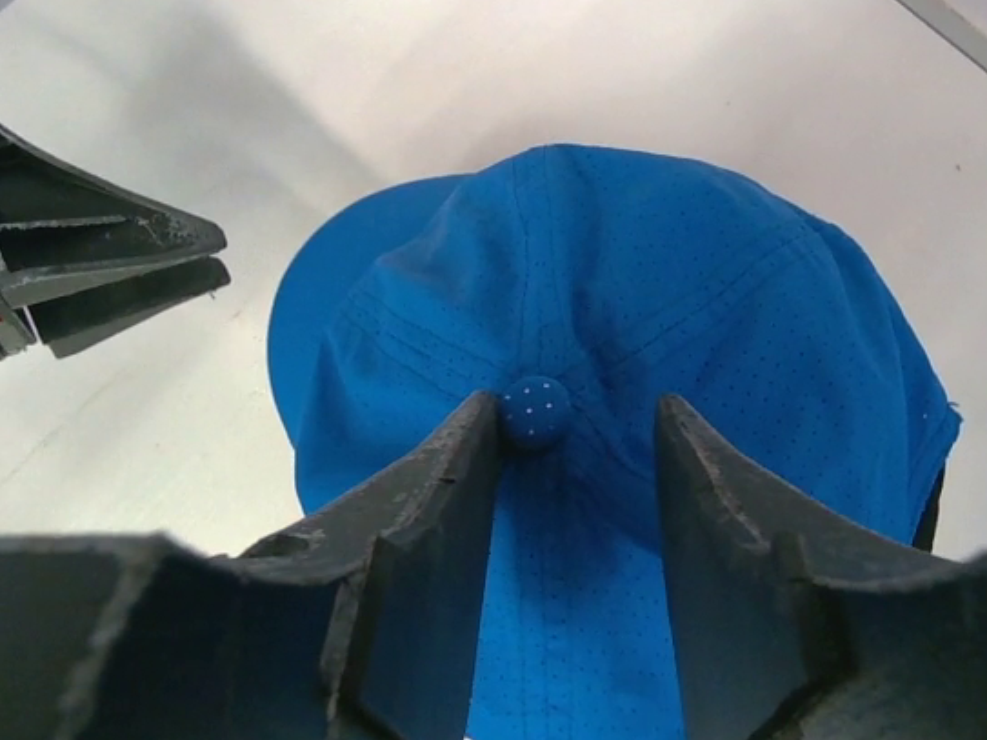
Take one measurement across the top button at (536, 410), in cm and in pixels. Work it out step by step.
Actual size ≈ 1.6 cm
Opposite edges: (536, 377), (536, 451)
Apparent size = 451 - 377 = 74 px
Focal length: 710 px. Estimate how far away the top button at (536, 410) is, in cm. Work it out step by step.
Distance from the camera = focal length × actual size / apparent size = 710 × 1.6 / 74 = 15.4 cm
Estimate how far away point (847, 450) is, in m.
0.169
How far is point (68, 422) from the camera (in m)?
0.395
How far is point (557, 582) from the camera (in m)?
0.153
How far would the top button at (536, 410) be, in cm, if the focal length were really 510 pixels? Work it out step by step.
Distance from the camera = focal length × actual size / apparent size = 510 × 1.6 / 74 = 11.0 cm
